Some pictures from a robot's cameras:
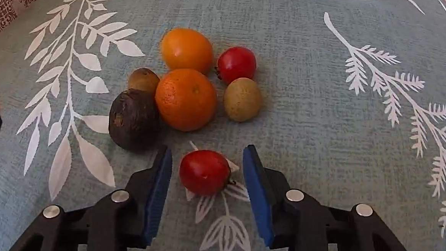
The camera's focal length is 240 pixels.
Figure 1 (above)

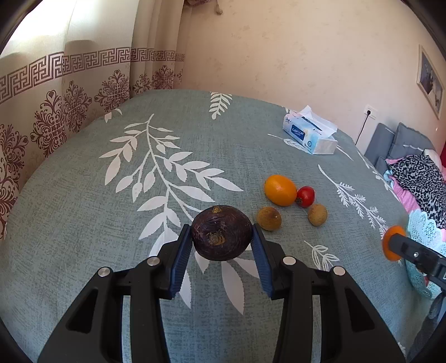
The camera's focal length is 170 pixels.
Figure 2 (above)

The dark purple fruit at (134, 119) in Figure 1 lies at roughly 13.6 cm from the camera.
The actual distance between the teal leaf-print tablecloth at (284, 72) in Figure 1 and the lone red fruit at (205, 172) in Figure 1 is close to 10.6 cm.
